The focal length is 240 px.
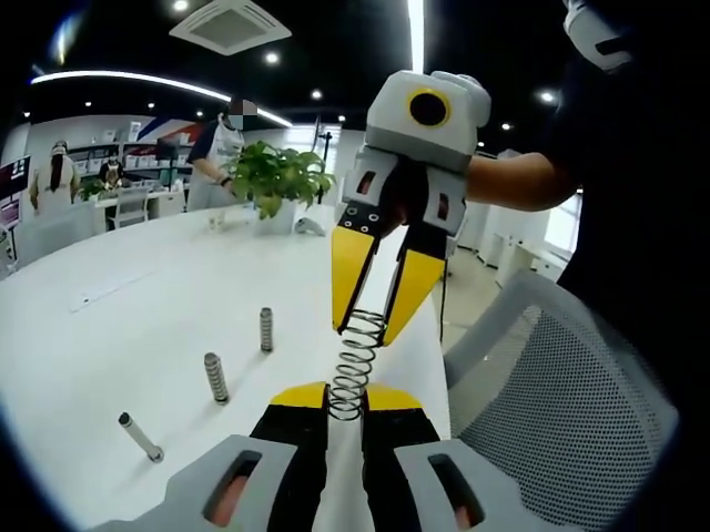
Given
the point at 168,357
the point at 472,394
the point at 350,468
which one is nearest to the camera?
the point at 350,468

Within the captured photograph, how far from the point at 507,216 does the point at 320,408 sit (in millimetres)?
4771

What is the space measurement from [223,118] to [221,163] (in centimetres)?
31.6

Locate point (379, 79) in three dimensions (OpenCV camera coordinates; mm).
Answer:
(514, -3303, 2881)

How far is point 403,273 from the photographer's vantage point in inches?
4.13

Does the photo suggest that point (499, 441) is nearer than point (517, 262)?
Yes

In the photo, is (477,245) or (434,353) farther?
(477,245)

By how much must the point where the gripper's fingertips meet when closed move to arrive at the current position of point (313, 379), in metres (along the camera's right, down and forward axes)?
(-0.042, 0.053, 0.118)

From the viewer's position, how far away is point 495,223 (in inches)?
152.70

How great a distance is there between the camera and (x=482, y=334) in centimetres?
25.9

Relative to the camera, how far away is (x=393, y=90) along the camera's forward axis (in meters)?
0.111

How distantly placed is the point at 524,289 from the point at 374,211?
8.98 inches

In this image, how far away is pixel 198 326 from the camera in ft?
0.882

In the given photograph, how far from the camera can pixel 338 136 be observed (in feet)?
15.597

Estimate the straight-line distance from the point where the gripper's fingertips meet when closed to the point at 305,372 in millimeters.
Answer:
143

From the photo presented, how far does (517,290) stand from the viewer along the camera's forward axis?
233mm

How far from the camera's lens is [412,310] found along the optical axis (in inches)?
3.84

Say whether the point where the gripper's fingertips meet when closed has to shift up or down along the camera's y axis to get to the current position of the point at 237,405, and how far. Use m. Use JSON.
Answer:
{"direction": "down", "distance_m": 0.063}

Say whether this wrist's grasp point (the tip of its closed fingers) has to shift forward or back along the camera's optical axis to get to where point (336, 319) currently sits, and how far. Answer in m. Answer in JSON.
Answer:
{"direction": "back", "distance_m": 0.019}

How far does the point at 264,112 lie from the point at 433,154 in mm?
5923

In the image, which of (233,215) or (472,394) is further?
(233,215)

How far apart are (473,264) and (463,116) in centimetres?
475.3

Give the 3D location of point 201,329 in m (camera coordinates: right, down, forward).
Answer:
(-0.199, 0.072, 0.266)

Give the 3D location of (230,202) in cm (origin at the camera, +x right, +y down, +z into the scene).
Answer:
(-77.7, -48.3, 134.0)

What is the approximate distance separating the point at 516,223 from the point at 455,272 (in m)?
1.652

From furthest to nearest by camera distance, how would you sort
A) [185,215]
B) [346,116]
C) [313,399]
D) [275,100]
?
[346,116]
[275,100]
[185,215]
[313,399]

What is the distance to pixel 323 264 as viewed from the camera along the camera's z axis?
1.878 feet
